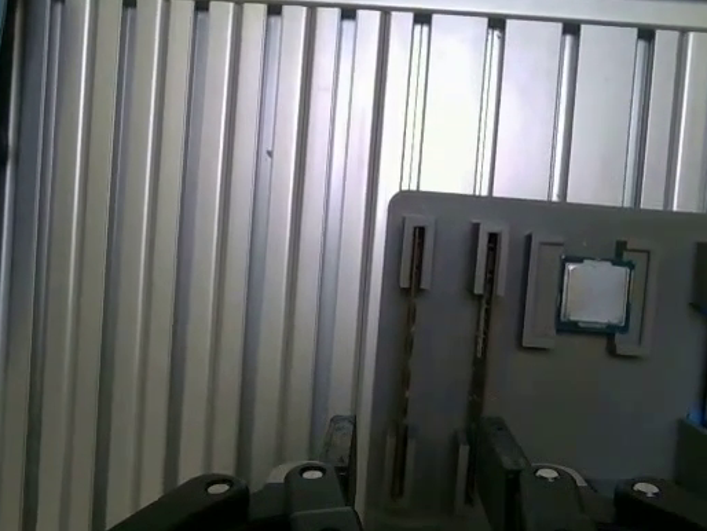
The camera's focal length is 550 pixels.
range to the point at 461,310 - 280 millimeters
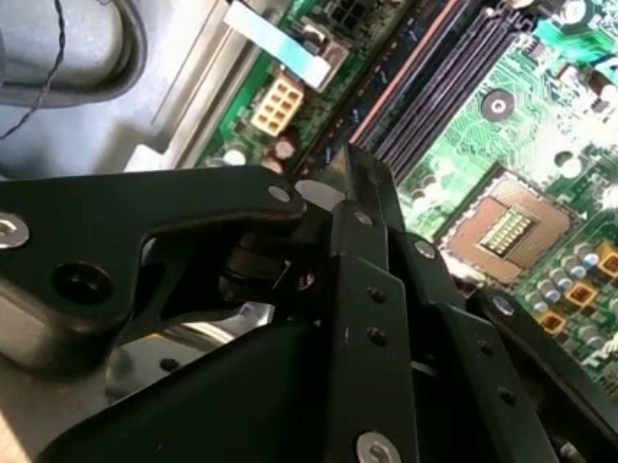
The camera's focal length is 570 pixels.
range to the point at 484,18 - 177 millimeters
